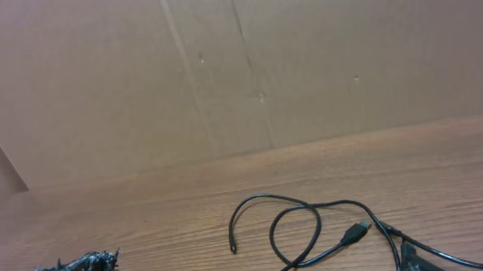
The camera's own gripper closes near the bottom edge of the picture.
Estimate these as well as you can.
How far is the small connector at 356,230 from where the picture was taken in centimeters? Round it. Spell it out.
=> Thirty-five centimetres.
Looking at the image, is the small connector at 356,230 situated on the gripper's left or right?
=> Right.
